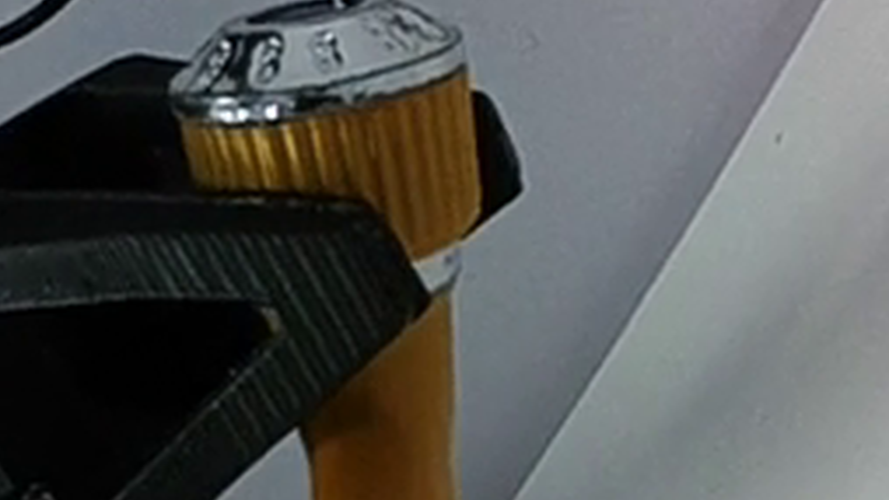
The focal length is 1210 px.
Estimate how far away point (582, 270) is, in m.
0.611
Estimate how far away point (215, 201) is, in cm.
14.3
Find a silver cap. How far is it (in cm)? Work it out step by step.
Location: (355, 47)
Endpoints: (174, 88), (450, 25)
Size in the image = √((450 - 174)² + (88 - 25)²) = 283 px
True size ≈ 3.5 cm
Distance from the camera = focal length · true size / size in the image = 1210 · 3.5 / 283 = 15.0 cm
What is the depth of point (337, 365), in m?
0.146
